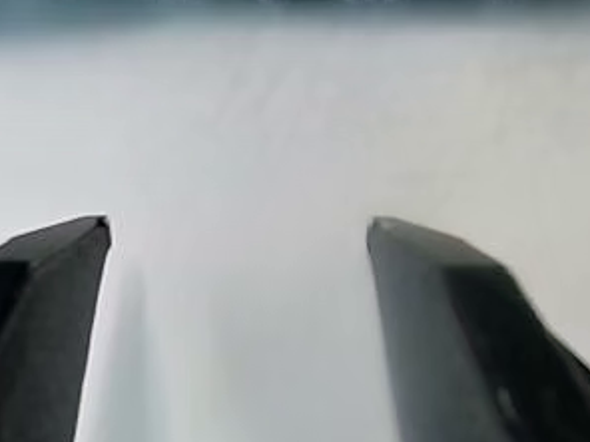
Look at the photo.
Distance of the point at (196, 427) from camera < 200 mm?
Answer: Yep.
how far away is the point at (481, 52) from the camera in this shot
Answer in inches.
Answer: Maybe 4.8 in.
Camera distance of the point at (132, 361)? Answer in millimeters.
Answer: Maybe 123 mm.
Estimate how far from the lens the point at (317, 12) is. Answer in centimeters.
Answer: About 12.8 cm.
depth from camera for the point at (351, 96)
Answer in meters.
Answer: Roughly 0.125 m.
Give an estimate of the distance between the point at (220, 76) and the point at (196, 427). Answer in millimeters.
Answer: Around 73 mm, point to point.
